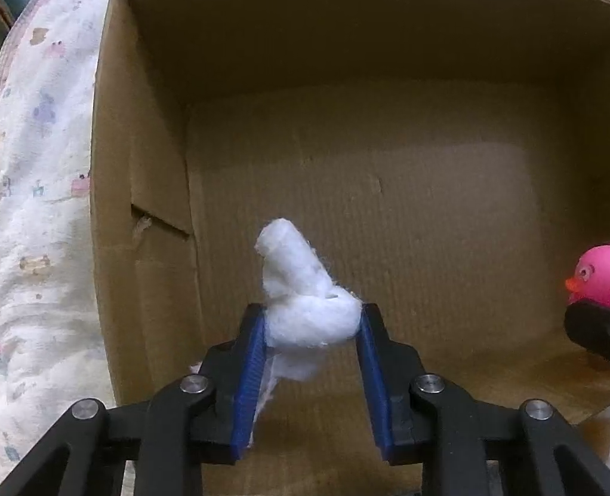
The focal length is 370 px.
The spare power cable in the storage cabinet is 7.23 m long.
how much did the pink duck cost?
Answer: Can't tell its price from the photo.
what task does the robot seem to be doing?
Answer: moving white fluffy material at a box
How far is the point at 578,6 to the point at 116,64? Measure in cm. Roughly is fine. Use a full sentence.
Answer: The distance from the point at 578,6 to the point at 116,64 is 22cm.
What depth does the camera see the white cotton wad located at 302,289 at? Measure in cm. Roughly is fine. Use a full sentence.
Answer: The z-distance from the camera to the white cotton wad located at 302,289 is 11cm.
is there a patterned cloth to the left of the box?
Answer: Yes, a pale patterned cloth is on the left.
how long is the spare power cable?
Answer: 7.23 m
Does the point at 557,216 lie farther from the camera than the point at 406,438?
Answer: Yes
